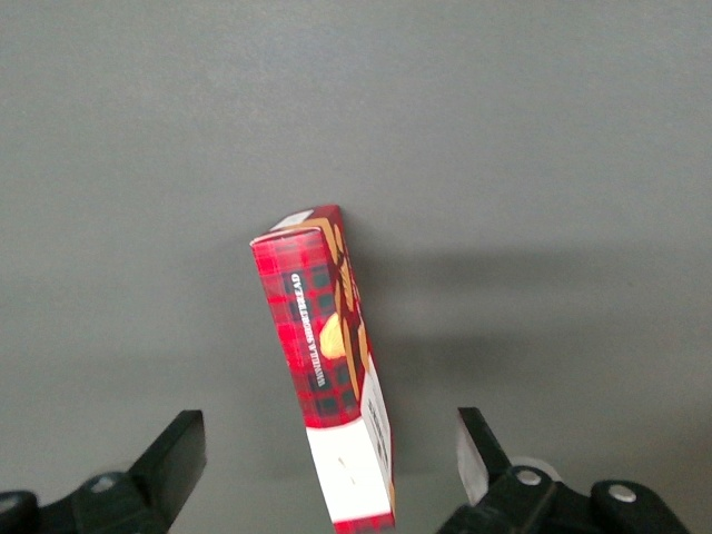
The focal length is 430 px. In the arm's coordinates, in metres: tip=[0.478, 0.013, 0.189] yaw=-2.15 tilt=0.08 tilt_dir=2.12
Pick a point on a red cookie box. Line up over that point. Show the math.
Red cookie box: pixel (325, 356)
Where the gripper would land: (343, 320)
Offset right in the picture ≈ -0.010 m
Offset up in the picture ≈ -0.018 m
Picture right, in the arm's axes = (cos(yaw), sin(yaw)) = (cos(-2.15), sin(-2.15)) = (-0.547, -0.837)
Picture up, in the arm's axes = (-sin(yaw), cos(yaw)) = (0.837, -0.547)
Move = offset right × picture right + offset up × picture up = -0.010 × (-0.547, -0.837) + (-0.018) × (0.837, -0.547) = (-0.010, 0.018) m
Target = tip + move = (0.478, 0.013) + (-0.010, 0.018) = (0.468, 0.031) m
Length of the move = √((-0.010)² + 0.018²) = 0.021 m
Lined up already (within 0.02 m)? 0.021 ≥ 0.02, so no
